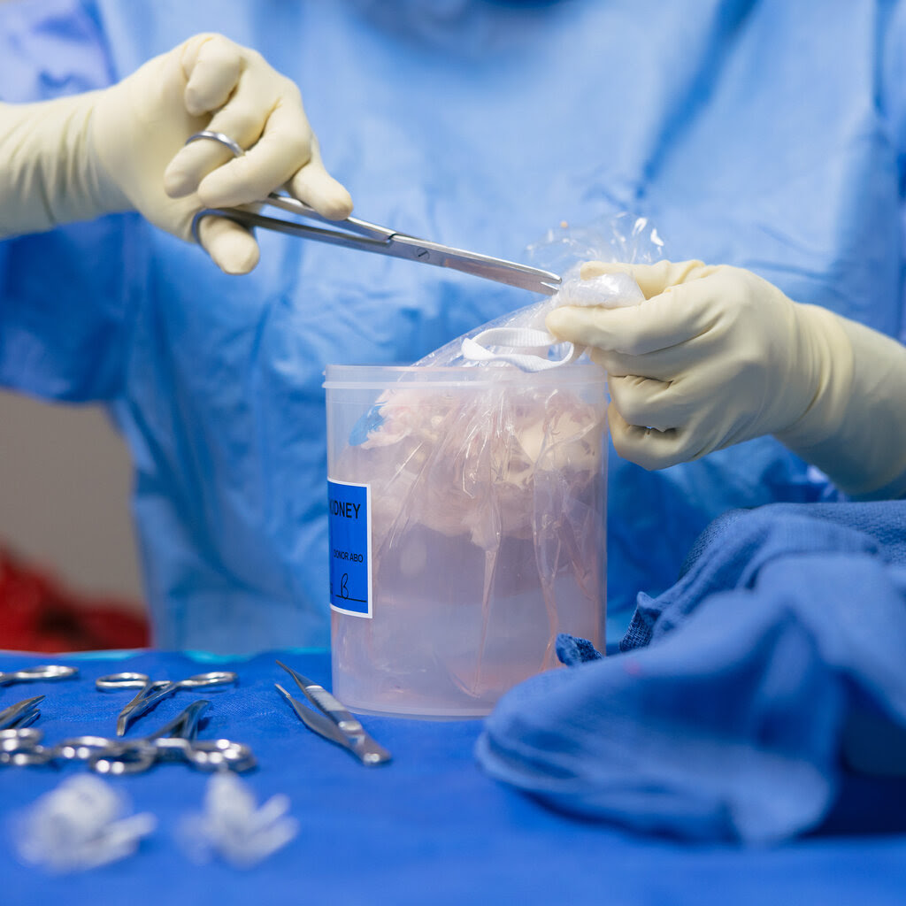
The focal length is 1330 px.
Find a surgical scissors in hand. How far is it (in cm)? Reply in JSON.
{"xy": [373, 236], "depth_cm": 69.5}
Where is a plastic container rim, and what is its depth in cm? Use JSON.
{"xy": [455, 376], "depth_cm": 60.7}
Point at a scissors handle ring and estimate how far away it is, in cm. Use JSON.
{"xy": [219, 755], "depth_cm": 53.8}
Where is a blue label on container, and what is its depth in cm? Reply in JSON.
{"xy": [350, 546], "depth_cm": 62.2}
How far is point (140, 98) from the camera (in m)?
0.749
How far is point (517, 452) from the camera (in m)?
0.609
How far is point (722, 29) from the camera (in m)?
0.884
